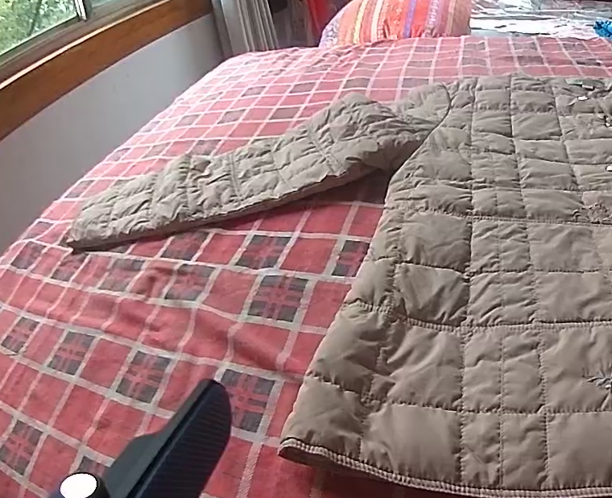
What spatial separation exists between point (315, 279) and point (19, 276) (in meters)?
0.382

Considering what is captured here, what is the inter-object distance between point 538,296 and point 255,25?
7.242ft

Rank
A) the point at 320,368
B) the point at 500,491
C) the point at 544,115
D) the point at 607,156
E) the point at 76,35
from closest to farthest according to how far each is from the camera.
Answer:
the point at 500,491, the point at 320,368, the point at 607,156, the point at 544,115, the point at 76,35

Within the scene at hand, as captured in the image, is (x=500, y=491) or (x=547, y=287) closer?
(x=500, y=491)

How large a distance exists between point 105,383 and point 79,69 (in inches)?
58.44

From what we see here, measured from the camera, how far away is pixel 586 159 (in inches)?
17.59

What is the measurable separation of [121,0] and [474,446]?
2.028 m

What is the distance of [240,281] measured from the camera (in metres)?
0.436

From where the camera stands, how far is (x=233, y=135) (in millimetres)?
691

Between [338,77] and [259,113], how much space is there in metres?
0.159

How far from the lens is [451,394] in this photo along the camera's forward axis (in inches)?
11.18

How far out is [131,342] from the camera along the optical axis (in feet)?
1.334

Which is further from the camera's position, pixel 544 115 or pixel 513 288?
pixel 544 115

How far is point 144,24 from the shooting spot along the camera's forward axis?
1771 mm

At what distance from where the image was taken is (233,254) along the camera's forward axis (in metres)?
0.472

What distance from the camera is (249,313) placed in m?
0.403

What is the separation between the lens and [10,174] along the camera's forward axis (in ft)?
4.170

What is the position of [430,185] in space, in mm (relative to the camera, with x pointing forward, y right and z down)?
(451, 116, -60)

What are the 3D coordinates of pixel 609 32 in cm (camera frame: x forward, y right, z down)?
(154.5, 116.0, -87.4)

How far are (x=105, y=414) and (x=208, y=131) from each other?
18.96 inches

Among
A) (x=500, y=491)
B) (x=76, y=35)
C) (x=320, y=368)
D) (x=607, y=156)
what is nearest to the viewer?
(x=500, y=491)

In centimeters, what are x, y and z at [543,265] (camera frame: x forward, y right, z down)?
(34.3, 17.8, 1.4)
